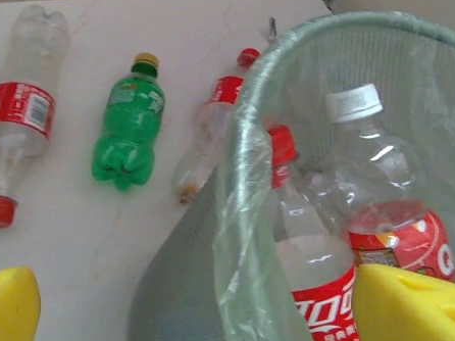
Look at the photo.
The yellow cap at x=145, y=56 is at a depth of 0.466 meters.
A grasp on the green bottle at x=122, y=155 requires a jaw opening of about 0.057 meters.
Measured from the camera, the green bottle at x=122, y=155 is 0.375 meters away.
